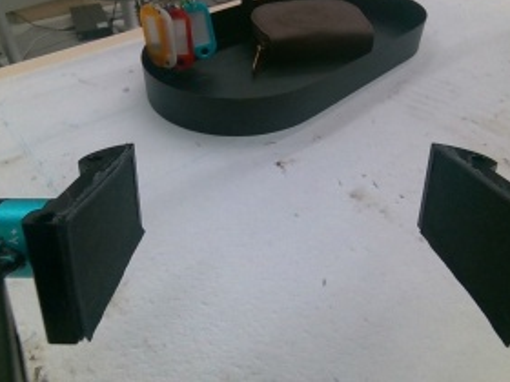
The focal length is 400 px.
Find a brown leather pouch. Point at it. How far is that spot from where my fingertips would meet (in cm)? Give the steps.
Where the fingertips would meet: pixel (279, 189), depth ≈ 11.4 cm
Brown leather pouch: pixel (312, 28), depth ≈ 35.2 cm
Ahead = object depth − fingertip depth = 35.2 − 11.4 = 23.8 cm
Right of the fingertips ≈ 4.9 cm
Down from the fingertips ≈ -12.8 cm
Distance = √(ahead² + right² + down²) = √(23.8² + 4.9² + (-12.8)²) = 27.5 cm
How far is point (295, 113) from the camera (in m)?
0.28
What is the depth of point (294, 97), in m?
0.27
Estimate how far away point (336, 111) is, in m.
0.30
